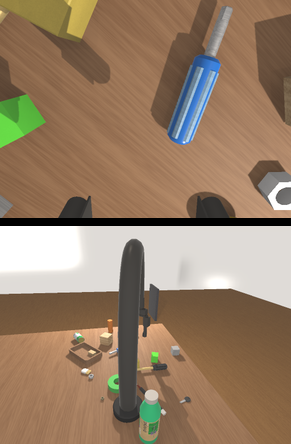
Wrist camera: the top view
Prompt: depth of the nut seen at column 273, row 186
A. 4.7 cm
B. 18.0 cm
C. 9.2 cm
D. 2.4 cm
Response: B. 18.0 cm

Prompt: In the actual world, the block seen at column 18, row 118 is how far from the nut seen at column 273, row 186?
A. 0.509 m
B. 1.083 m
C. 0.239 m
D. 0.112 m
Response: C. 0.239 m

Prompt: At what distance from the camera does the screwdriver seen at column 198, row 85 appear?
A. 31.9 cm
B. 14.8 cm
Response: B. 14.8 cm

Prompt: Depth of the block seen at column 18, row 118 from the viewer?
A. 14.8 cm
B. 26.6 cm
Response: A. 14.8 cm

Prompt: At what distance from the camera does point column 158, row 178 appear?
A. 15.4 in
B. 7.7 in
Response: B. 7.7 in

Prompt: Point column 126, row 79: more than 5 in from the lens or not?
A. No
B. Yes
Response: B. Yes

